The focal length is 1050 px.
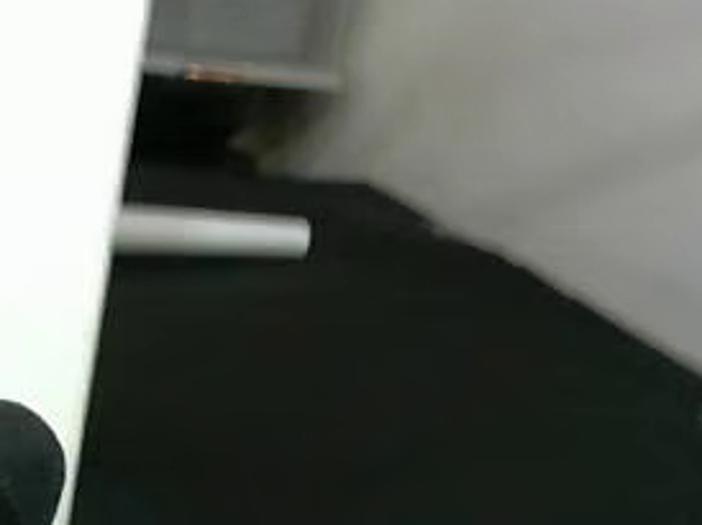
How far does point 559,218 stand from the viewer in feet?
2.811

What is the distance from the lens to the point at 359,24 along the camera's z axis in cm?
102.6

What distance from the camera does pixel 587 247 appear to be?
840 mm

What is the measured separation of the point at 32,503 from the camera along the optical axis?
0.291ft

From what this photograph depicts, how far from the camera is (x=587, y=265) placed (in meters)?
0.840

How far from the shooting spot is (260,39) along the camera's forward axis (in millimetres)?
1059

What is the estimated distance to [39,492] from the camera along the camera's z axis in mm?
92

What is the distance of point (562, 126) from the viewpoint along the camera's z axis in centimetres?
85.6
